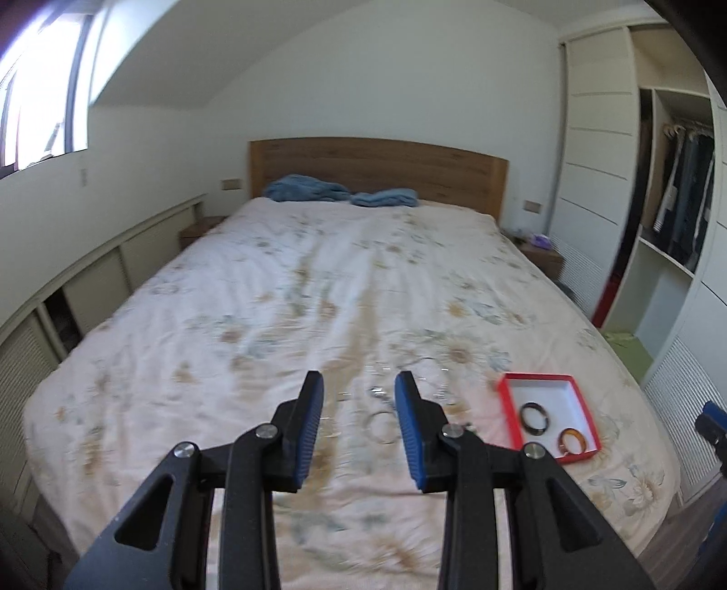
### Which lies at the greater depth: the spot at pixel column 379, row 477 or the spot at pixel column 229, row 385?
spot at pixel column 229, row 385

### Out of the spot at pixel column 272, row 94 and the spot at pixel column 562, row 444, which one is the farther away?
spot at pixel column 272, row 94

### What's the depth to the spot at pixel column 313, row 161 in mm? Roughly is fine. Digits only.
1724

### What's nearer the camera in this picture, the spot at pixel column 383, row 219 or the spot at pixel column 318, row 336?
spot at pixel column 318, row 336

